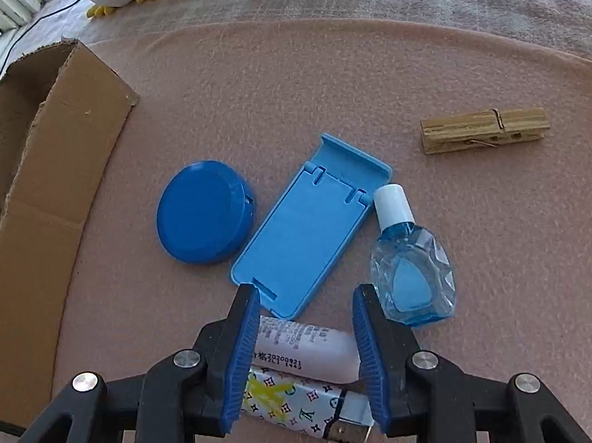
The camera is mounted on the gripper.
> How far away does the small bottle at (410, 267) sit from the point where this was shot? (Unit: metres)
0.119
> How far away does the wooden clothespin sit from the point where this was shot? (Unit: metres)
0.127
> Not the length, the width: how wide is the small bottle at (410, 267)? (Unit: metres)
0.027
